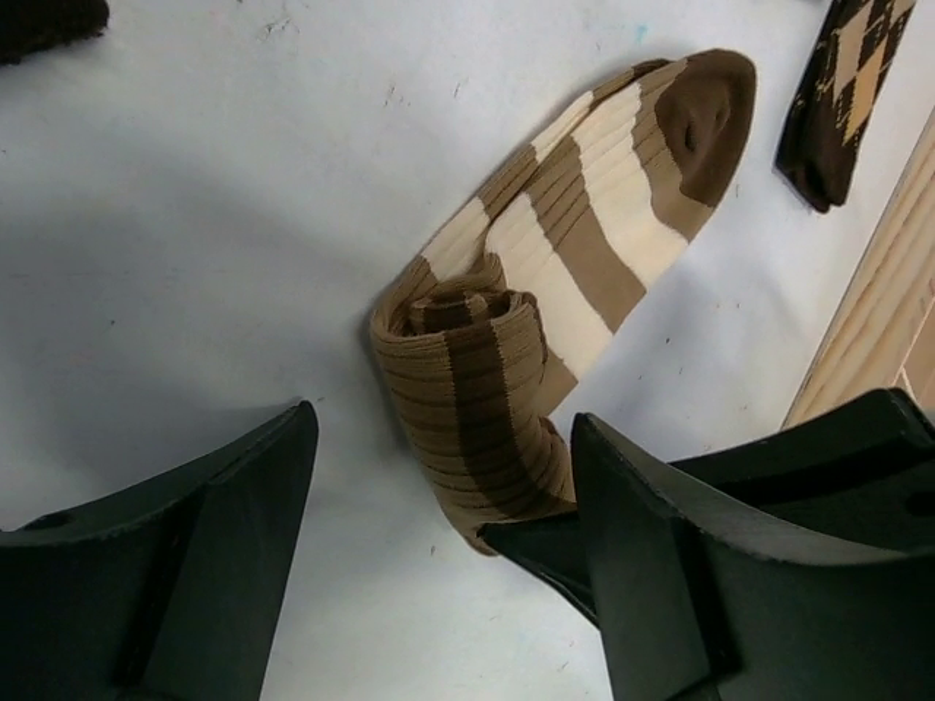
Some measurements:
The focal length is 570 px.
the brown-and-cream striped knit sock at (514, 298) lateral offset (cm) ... right: 1.8
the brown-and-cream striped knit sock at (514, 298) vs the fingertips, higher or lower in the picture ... higher
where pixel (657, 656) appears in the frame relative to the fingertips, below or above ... below
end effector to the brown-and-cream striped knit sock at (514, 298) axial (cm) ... 2.4
